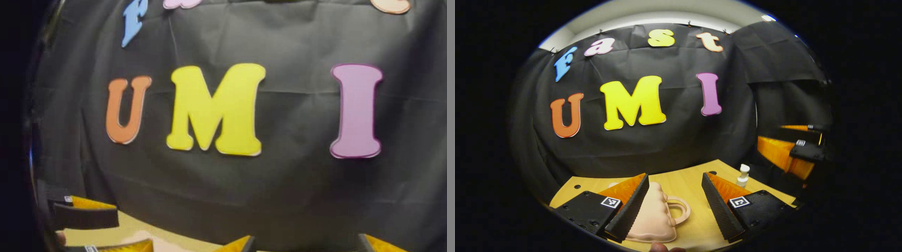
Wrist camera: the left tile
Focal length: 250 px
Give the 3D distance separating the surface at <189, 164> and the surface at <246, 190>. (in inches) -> About 9.2 inches apart.
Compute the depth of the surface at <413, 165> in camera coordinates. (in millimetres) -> Somewhere near 610 millimetres.
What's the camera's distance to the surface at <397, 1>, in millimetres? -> Looks like 650 millimetres.
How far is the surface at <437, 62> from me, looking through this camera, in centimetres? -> 60.0 centimetres.
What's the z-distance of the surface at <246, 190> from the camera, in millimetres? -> Looks like 792 millimetres.
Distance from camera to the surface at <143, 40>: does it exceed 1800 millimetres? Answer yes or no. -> No
